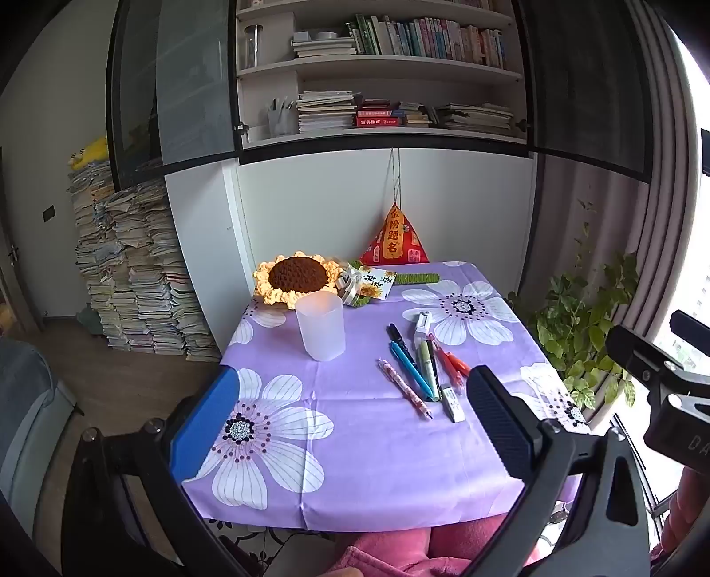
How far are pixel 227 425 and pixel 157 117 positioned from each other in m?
0.929

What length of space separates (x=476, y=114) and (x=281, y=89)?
2.296ft

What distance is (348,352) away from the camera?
0.456 meters

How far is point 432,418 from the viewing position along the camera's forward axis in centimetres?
32.6

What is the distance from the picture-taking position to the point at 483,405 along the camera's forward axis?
0.092 meters

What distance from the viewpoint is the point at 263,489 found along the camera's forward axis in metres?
0.246

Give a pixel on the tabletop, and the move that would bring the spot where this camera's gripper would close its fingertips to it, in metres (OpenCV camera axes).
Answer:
(355, 479), offset (-0.001, 0.186, 0.132)

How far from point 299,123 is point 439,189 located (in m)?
0.509

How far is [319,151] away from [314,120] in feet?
0.375

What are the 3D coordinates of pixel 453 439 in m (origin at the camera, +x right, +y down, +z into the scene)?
(0.125, 0.192, 0.296)

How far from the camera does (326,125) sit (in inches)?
29.83

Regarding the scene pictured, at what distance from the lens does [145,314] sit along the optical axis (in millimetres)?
1051

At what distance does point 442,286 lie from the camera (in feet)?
2.045

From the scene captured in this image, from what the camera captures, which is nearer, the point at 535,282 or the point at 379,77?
the point at 379,77

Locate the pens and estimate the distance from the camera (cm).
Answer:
[427, 368], 39.7 cm

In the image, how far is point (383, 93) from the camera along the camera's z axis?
905 mm

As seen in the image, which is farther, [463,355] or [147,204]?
[147,204]

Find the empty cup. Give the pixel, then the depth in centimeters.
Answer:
(320,328), 40.8 centimeters

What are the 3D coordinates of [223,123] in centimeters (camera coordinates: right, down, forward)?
(-40.9, -51.1, 65.0)

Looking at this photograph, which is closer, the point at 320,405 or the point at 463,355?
the point at 320,405
